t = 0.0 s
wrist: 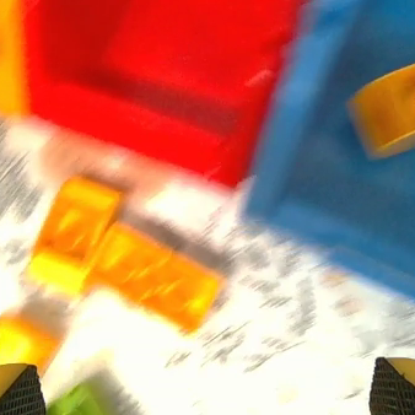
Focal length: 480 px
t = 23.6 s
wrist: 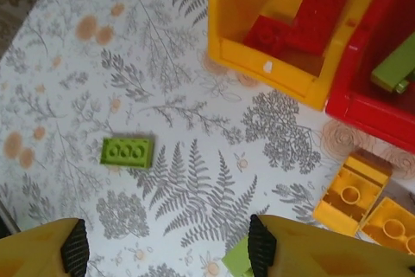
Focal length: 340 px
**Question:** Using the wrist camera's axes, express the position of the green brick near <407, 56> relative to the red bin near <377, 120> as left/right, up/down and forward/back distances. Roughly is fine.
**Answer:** Right by 3cm, up by 5cm, forward by 0cm.

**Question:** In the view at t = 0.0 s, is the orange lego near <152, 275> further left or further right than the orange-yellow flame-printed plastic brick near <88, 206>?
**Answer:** Right.

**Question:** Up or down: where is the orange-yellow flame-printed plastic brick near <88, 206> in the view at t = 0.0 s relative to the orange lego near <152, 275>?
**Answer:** Up.

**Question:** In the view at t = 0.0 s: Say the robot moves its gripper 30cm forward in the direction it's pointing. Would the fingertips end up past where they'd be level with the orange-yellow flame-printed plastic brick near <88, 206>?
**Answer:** Yes.

